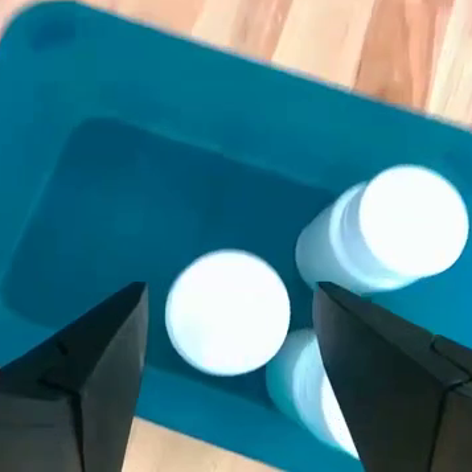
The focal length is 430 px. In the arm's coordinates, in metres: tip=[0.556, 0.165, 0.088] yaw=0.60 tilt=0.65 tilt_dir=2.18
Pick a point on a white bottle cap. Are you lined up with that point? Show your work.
White bottle cap: at (229, 314)
Spot straight below the gripper: (235, 312)
Error right in the image: about -0.001 m
Error up in the image: about 0.000 m
Image right, in the arm's axes = (cos(yaw), sin(yaw)) = (cos(0.60), sin(0.60)) = (0.825, 0.565)
Image up, in the arm's axes = (-sin(yaw), cos(yaw)) = (-0.565, 0.825)
Move = error right * image right + error up * image up = -0.001 * (0.825, 0.565) + 0.000 * (-0.565, 0.825) = (-0.001, -0.001) m
Target = tip + move = (0.556, 0.165) + (-0.001, -0.001) = (0.555, 0.164) m
Distance to move = sqrt((-0.001)^2 + (-0.001)^2) = 0.001 m
Lined up (within 0.02 m)? 0.001 < 0.02, so yes
